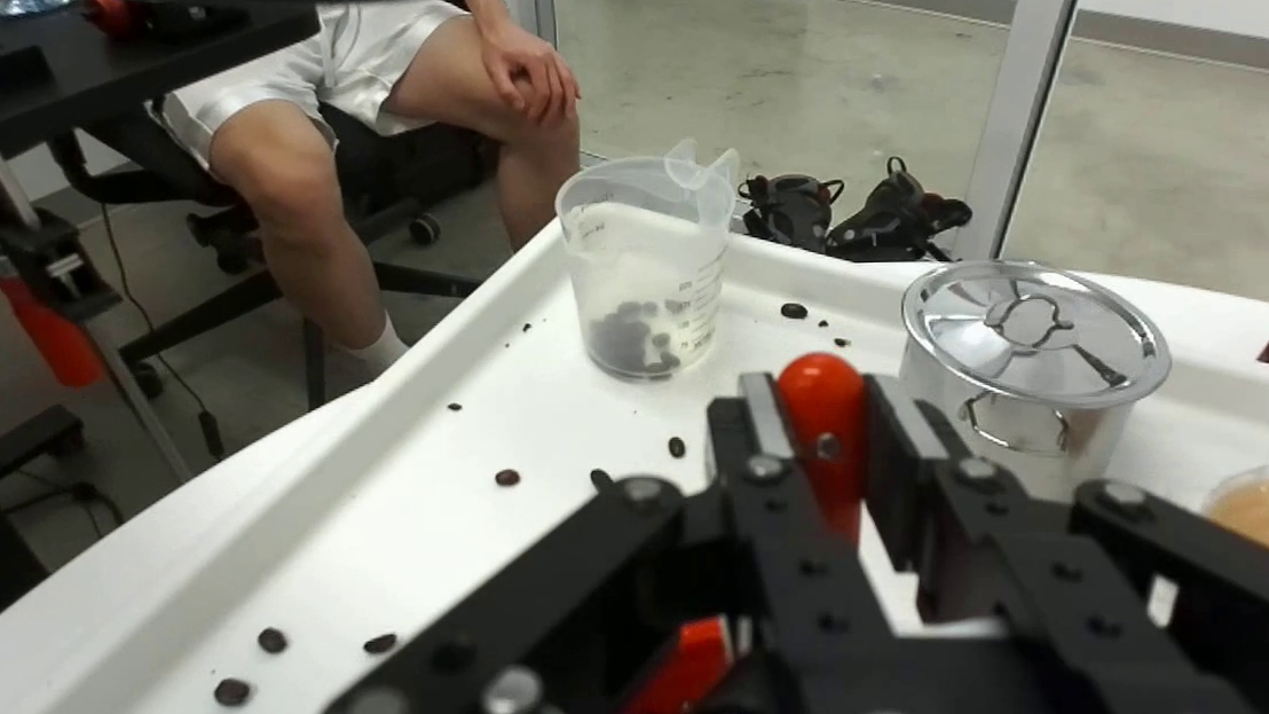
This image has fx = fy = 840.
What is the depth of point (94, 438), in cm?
131.8
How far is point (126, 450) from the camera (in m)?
1.296
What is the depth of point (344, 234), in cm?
101.5
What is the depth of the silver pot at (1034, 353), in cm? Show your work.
True span ≈ 9.4 cm
Edges: (910, 288), (1122, 425)
Apparent span = sqrt((1122 - 910)^2 + (425 - 288)^2) = 252 px
Distance from the camera = focal length * true span / apparent span = 840 * 9.4 / 252 = 31.3 cm
